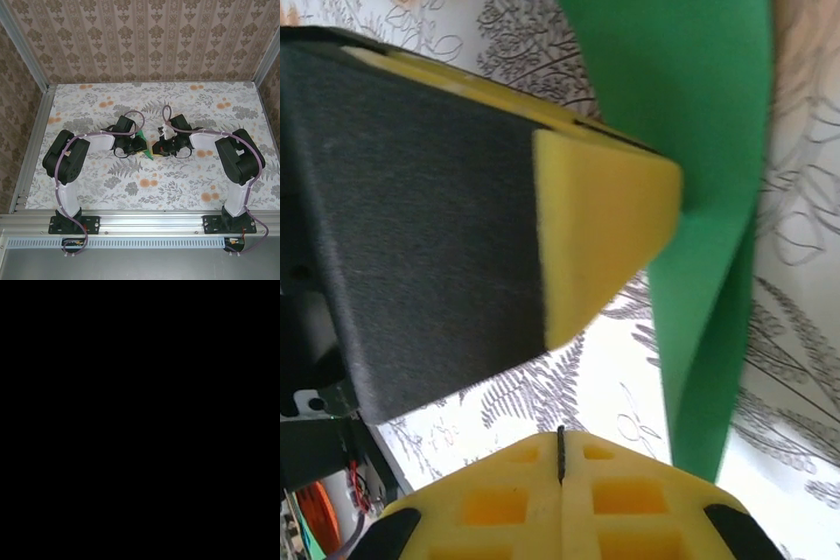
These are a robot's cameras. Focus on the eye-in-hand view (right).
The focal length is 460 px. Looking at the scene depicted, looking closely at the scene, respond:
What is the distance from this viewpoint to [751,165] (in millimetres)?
86

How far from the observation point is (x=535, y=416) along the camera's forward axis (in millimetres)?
170

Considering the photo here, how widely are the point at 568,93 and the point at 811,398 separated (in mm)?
91

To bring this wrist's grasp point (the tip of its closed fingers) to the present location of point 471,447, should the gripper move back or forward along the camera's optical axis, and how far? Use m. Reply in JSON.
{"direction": "forward", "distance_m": 0.130}

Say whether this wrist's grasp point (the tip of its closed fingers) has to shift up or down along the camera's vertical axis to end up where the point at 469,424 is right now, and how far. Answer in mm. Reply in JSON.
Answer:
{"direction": "down", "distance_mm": 35}

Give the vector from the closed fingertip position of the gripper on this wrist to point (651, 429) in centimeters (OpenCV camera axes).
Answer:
(2.5, 0.5, 3.1)

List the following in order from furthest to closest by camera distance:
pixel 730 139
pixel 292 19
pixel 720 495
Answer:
pixel 292 19
pixel 730 139
pixel 720 495

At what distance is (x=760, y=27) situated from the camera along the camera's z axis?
78 mm

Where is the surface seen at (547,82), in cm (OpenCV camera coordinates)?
(-0.3, -5.4, 12.5)

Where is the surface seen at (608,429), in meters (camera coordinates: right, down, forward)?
(0.015, 0.046, 0.138)

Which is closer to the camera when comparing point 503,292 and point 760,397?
point 503,292

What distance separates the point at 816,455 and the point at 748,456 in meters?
0.016

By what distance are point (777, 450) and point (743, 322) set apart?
0.029 m

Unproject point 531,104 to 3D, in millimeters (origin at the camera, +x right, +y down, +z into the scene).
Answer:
(-6, -38, 98)

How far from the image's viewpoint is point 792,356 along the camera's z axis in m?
0.089

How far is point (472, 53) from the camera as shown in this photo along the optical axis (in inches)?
5.84

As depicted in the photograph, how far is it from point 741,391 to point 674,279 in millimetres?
29

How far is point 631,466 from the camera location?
7.4cm

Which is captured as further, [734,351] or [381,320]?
[734,351]

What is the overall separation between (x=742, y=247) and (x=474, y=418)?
0.527ft

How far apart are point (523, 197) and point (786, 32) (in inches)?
2.19

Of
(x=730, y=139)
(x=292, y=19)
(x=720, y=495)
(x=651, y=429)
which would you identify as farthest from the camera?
(x=292, y=19)

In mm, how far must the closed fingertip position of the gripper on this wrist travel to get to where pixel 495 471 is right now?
24

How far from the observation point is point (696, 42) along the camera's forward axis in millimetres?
87

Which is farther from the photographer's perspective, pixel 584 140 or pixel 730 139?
pixel 730 139

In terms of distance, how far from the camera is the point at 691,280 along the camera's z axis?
9.9cm

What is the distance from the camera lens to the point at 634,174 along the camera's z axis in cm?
7.3
